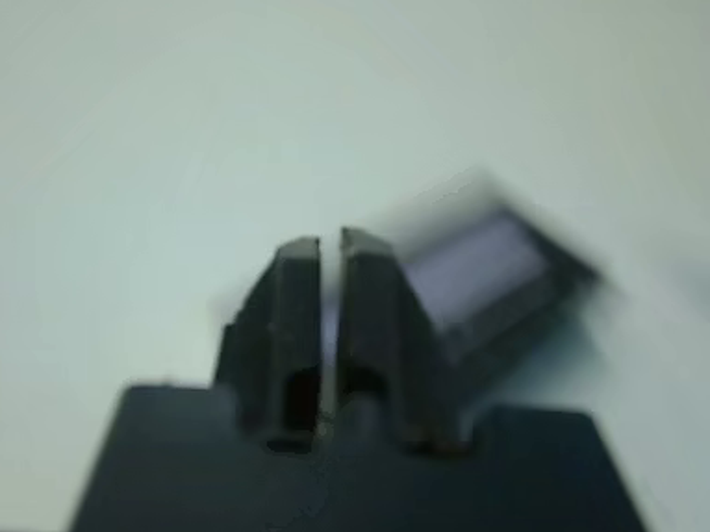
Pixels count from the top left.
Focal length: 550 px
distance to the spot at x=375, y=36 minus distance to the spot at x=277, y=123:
7.7 cm
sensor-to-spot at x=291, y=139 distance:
25.2 cm
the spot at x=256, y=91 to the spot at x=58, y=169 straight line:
10.4 cm
